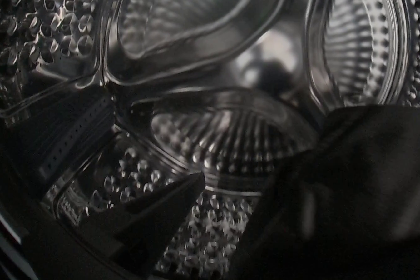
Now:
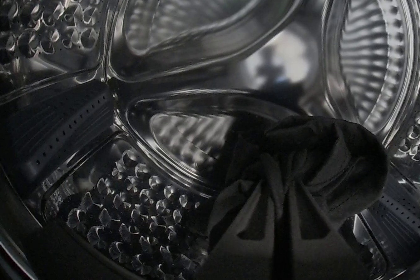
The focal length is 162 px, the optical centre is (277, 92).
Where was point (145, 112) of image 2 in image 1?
[143, 112]
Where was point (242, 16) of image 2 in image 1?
[233, 17]
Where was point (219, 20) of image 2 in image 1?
[210, 22]
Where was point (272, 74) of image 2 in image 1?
[261, 71]
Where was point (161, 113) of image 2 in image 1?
[159, 113]
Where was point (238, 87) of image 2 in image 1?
[230, 84]
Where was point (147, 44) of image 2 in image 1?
[141, 47]
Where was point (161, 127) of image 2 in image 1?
[159, 126]
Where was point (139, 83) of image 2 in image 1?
[135, 84]
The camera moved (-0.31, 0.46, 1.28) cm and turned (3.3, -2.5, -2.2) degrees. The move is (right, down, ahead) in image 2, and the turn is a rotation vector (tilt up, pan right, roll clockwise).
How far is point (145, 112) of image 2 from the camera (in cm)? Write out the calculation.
Match in image 1: (143, 112)
Lens distortion: too large to triangulate
Depth ≈ 19.4 cm
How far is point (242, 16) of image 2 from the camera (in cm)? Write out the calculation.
Match in image 1: (233, 17)
Lens distortion: too large to triangulate
Depth ≈ 15.9 cm
